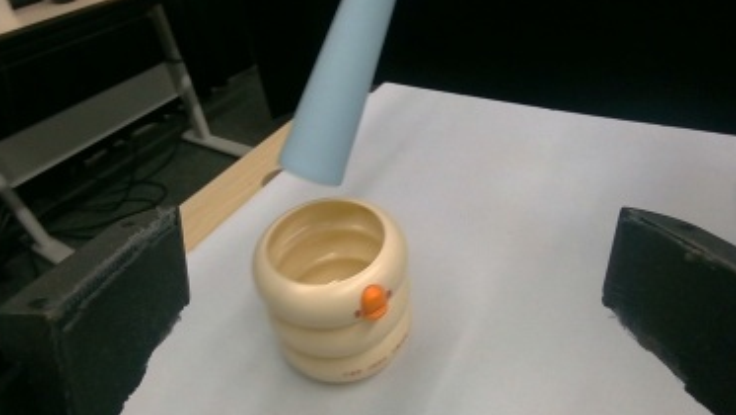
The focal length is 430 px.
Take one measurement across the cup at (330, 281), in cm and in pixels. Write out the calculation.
Physical size ≈ 12.6 cm
Edge pixels: (325, 198), (338, 381)
Size in pixels = √((338 - 325)² + (381 - 198)²) = 183 px
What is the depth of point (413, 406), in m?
0.289
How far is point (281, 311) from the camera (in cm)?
25.9
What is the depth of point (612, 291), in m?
0.087
